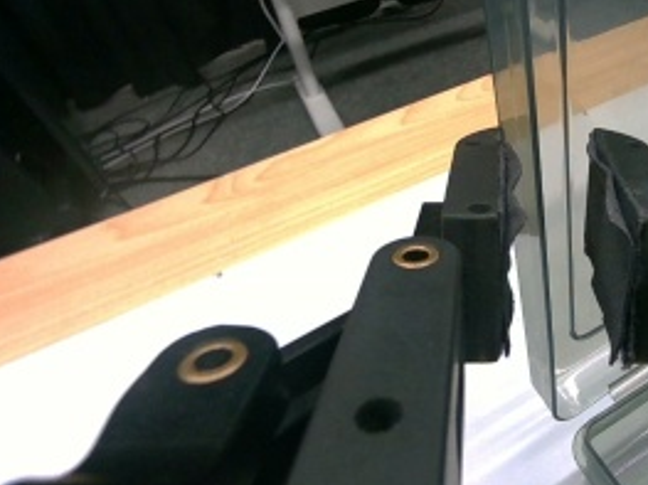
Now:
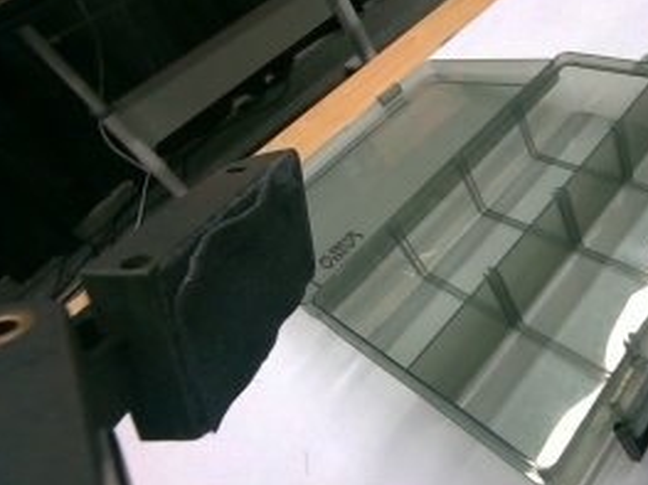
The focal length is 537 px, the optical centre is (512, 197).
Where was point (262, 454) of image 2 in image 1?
out of view
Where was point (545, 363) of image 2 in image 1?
out of view
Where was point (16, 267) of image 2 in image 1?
[141, 81]
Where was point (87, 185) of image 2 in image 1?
[226, 31]
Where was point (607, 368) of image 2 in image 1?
out of view
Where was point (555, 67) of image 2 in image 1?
out of view
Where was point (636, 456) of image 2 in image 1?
out of view
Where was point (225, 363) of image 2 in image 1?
on the gripper
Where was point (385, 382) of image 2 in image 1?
out of view
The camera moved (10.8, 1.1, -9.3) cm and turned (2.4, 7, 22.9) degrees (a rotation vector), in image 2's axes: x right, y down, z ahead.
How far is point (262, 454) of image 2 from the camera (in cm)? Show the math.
In image 1: out of view, so can't triangulate
Depth ≈ 22.7 cm
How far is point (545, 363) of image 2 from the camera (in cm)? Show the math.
In image 1: out of view, so can't triangulate
Depth ≈ 22.1 cm
